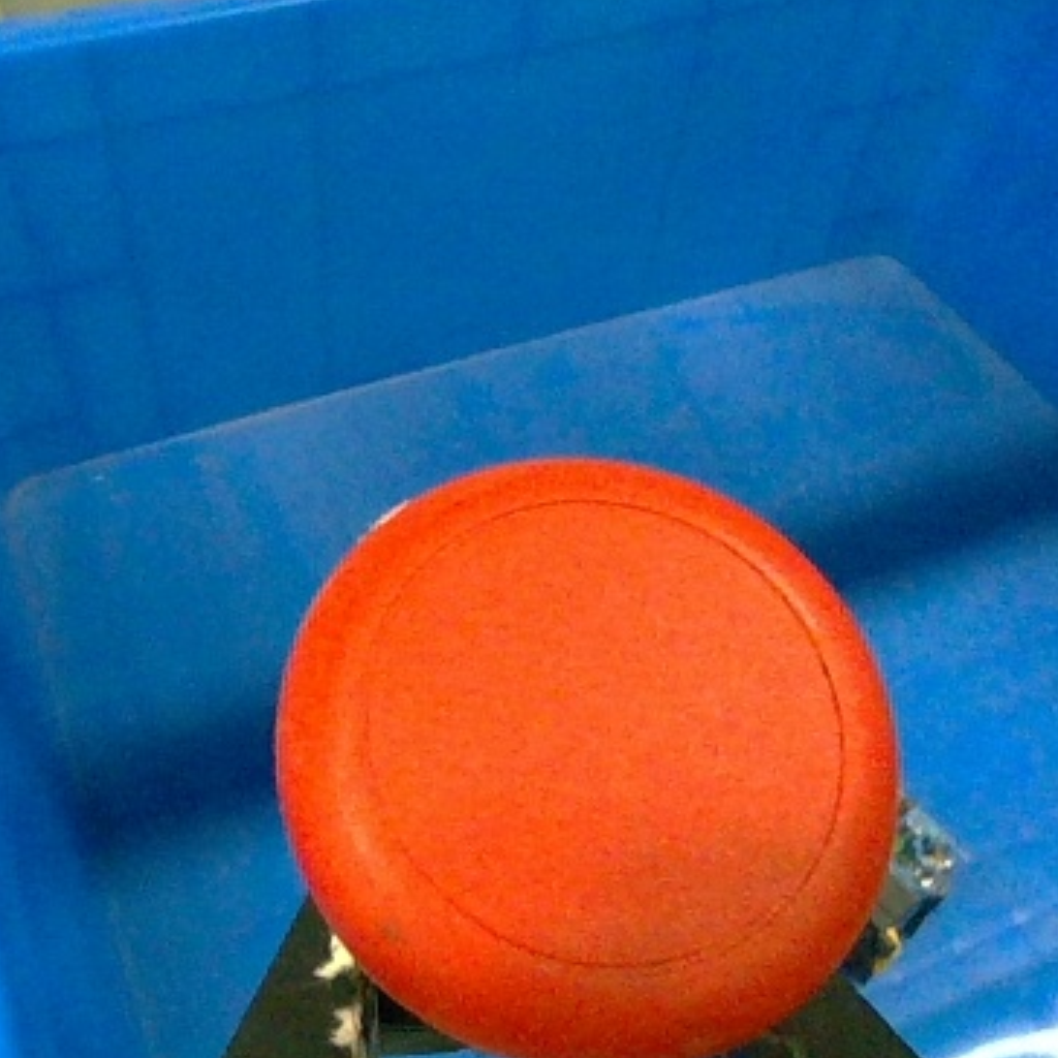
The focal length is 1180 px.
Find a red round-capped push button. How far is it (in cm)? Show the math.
Pixel: (594, 757)
Edges: (280, 764), (896, 764)
Size in pixels = 896 - 280 = 616 px
Physical size ~ 3.4 cm
Depth = focal length * physical size / size in pixels = 1180 * 3.4 / 616 = 6.5 cm
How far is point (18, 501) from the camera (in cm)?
41.1
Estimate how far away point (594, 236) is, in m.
0.437
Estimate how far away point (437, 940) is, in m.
0.061
